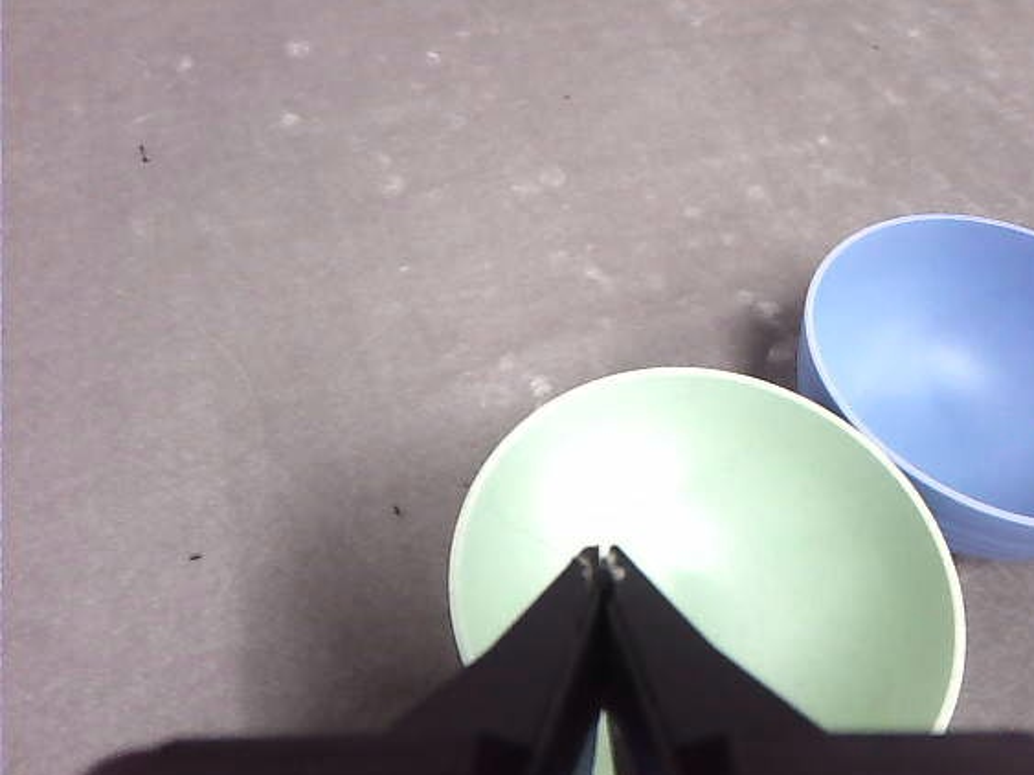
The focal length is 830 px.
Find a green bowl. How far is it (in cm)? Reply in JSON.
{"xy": [785, 537], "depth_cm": 30.2}
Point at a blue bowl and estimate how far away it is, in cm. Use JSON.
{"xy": [981, 348], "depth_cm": 38.2}
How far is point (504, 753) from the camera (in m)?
0.066
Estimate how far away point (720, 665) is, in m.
0.092
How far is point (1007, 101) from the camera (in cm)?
55.6
